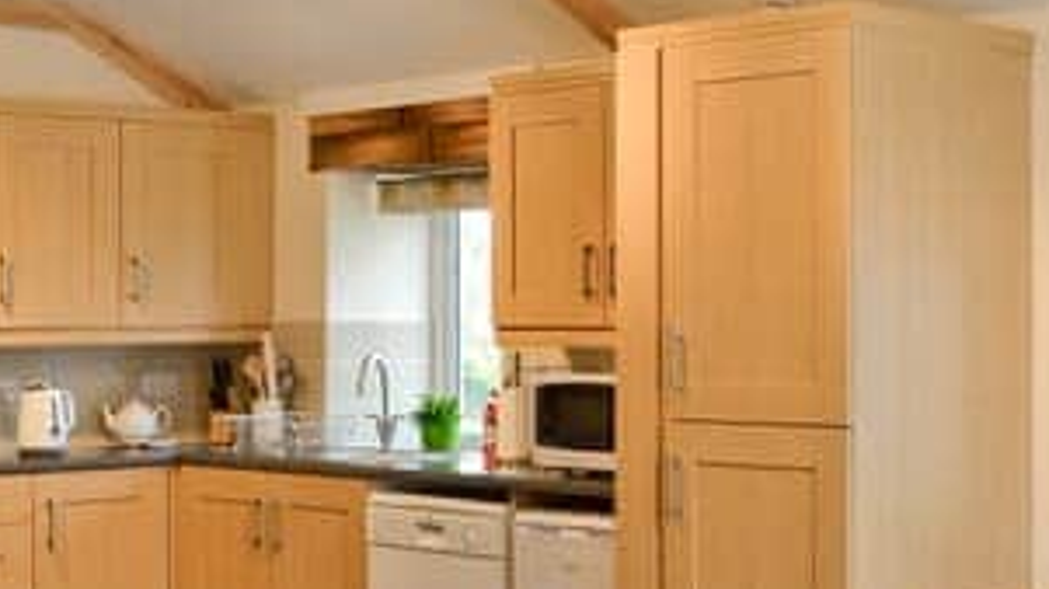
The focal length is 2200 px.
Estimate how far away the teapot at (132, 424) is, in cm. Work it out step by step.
Edge pixels: (100, 421), (172, 421)
True size ~ 25.5 cm
Apparent size = 172 - 100 = 72 px
Depth = focal length * true size / apparent size = 2200 * 25.5 / 72 = 779.2 cm
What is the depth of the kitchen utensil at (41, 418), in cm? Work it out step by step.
Edge pixels: (45, 382), (45, 454)
True size ~ 24.3 cm
Apparent size = 454 - 382 = 72 px
Depth = focal length * true size / apparent size = 2200 * 24.3 / 72 = 742.5 cm
